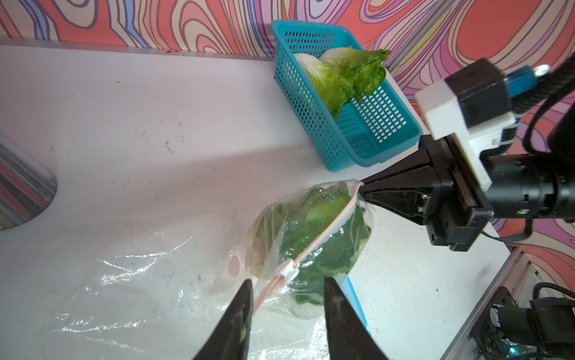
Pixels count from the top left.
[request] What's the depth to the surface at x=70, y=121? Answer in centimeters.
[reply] The camera is 29.7 cm from the surface at x=70, y=121.
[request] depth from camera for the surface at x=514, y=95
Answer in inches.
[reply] I'd estimate 5.8 in.
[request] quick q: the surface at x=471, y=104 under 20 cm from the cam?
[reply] yes
